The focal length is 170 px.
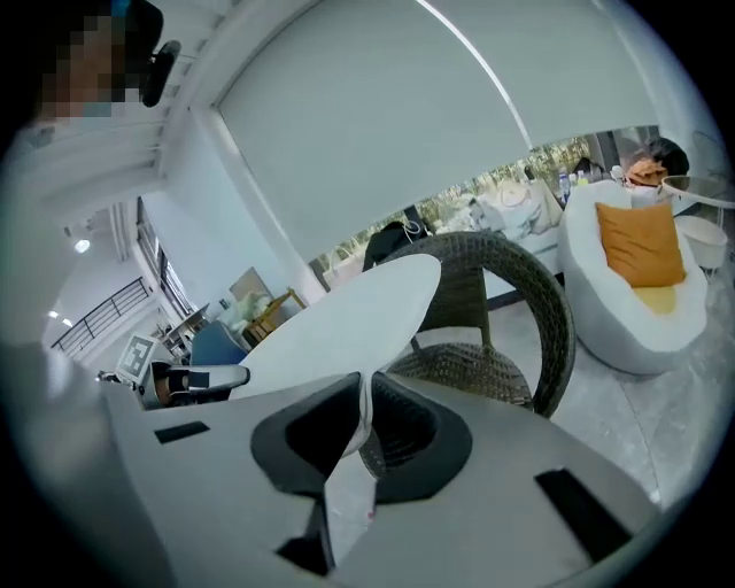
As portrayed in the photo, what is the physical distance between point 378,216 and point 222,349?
115.8 cm

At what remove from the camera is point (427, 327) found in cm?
51.6

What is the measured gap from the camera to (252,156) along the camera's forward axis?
0.975 metres

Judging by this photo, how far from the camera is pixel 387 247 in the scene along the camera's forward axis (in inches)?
31.00

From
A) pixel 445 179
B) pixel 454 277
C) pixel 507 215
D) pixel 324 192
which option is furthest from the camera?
pixel 324 192

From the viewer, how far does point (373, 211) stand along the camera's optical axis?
1.011 m

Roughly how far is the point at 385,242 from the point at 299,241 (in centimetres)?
78.3

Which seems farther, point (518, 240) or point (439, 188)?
point (439, 188)

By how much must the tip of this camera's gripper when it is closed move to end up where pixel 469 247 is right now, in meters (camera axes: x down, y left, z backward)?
(-0.156, -0.237, -0.260)

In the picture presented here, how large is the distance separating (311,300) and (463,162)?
1346 millimetres

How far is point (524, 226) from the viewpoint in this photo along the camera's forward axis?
0.618 m

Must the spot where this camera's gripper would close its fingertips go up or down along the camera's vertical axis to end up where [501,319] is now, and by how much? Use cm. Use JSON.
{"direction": "down", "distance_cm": 10.6}

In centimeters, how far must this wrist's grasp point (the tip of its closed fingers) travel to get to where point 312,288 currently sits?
132.4

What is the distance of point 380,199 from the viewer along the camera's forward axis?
962 mm

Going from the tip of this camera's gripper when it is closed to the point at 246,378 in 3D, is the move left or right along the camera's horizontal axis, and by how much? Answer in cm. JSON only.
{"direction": "left", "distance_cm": 13.7}

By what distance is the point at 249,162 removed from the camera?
1.002 meters

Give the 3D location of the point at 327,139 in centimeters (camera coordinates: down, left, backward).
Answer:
(-91.6, 25.2, -83.7)

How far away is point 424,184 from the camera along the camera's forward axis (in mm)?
857

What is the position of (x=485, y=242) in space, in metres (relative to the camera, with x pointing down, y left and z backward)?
(-0.105, -0.248, -0.329)

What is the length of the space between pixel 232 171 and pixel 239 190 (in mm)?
178

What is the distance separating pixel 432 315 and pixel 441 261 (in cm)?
16.2

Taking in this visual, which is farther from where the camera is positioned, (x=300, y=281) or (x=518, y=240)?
(x=300, y=281)

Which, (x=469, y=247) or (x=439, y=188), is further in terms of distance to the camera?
(x=439, y=188)

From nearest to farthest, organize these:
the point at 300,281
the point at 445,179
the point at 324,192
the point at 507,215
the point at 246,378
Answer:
the point at 246,378, the point at 507,215, the point at 445,179, the point at 324,192, the point at 300,281

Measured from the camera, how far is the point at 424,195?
34.95 inches

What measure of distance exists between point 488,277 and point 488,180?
0.682 m

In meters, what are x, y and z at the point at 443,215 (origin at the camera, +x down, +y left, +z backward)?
(-0.597, -0.578, -1.239)
